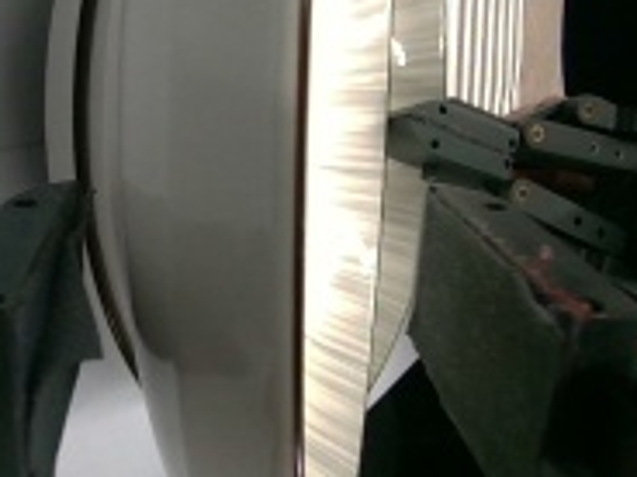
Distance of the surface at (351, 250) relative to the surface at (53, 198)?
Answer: The distance from the surface at (53, 198) to the surface at (351, 250) is 14.7 cm.
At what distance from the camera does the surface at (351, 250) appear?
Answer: The range from the camera to the surface at (351, 250) is 23.4 cm.
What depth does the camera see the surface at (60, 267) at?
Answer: The depth at the surface at (60, 267) is 8.7 cm.
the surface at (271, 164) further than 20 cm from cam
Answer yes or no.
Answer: no
